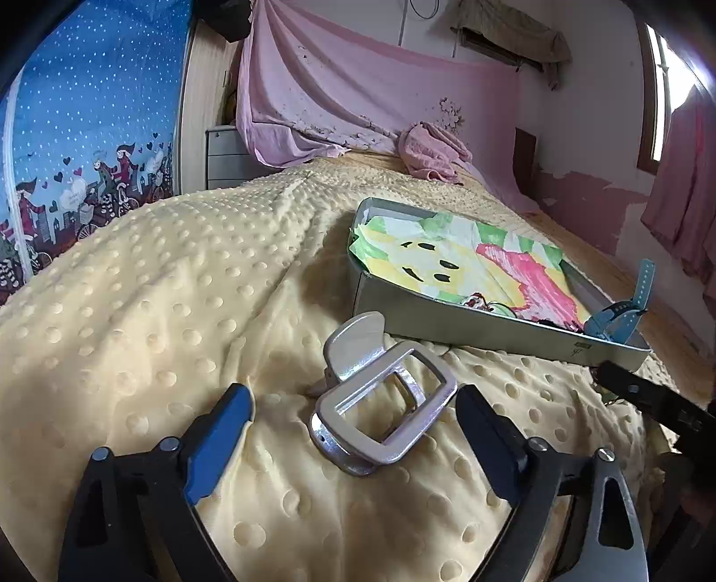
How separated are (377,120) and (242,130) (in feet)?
2.20

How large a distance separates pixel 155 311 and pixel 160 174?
93.7 cm

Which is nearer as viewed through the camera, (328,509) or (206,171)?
(328,509)

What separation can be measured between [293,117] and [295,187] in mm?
963

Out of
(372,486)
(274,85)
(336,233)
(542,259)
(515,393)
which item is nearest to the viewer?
(372,486)

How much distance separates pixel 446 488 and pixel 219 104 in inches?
62.87

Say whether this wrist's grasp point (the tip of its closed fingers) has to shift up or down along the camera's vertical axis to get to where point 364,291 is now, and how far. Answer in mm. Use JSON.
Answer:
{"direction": "up", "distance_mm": 46}

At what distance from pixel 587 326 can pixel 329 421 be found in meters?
0.26

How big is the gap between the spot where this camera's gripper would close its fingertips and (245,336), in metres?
0.06

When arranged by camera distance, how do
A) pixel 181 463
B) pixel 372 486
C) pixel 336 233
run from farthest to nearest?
pixel 336 233 > pixel 372 486 > pixel 181 463

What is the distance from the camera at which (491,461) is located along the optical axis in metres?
0.07

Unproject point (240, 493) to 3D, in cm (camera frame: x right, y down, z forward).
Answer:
(-3.9, 6.2, 7.3)

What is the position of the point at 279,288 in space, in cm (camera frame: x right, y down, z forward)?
(-4.7, -1.5, 17.1)

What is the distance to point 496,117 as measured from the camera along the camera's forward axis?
4.014 ft

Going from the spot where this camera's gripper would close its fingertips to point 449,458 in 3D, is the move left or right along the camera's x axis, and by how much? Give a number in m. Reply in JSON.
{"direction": "right", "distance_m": 0.042}

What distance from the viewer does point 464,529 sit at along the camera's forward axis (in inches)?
3.05

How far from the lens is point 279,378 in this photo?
12.0cm

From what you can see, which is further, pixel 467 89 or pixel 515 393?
pixel 467 89

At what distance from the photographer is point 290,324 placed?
15.1cm

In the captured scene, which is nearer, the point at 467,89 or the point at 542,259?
the point at 542,259

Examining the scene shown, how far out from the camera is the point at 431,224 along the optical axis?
35.9 cm

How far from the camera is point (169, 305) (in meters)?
0.13

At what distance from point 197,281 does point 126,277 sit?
51 millimetres

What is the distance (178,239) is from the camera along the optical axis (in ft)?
0.59

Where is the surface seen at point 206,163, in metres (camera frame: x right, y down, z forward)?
(-0.719, -0.728, 1.069)

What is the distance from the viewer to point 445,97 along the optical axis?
46.84 inches

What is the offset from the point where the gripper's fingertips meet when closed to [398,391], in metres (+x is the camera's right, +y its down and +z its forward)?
(0.023, 0.005, 0.003)
